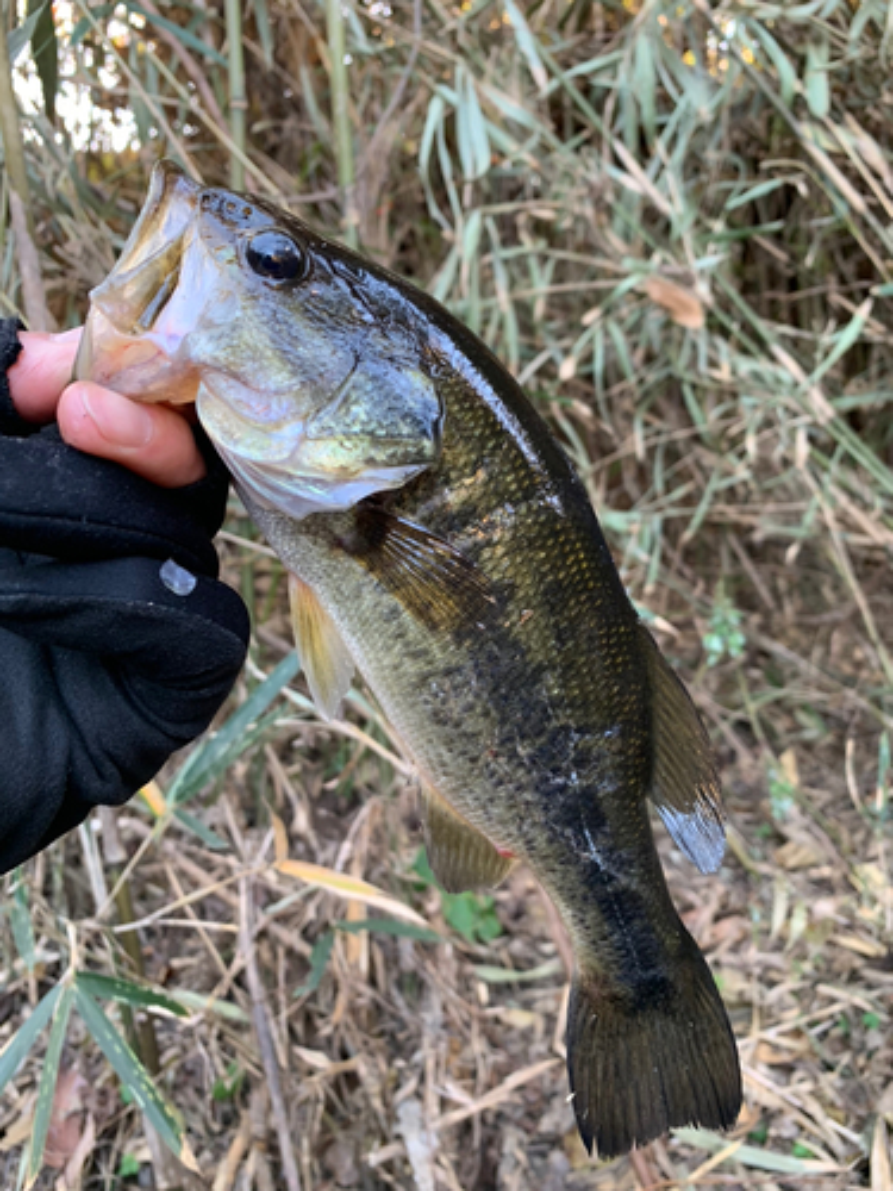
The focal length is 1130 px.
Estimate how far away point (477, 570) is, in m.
0.353
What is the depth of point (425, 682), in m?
0.364
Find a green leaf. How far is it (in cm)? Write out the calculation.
Pixel: (132, 1073)
Edge pixels: (77, 984), (182, 1154)
Span in pixels = √((182 − 77)² + (1154 − 984)²) = 200 px
Actual span ≈ 7.5 cm
Distance from the camera = focal length × actual span ÷ span in pixels = 1130 × 7.5 ÷ 200 = 42.4 cm
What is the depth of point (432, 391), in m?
0.349
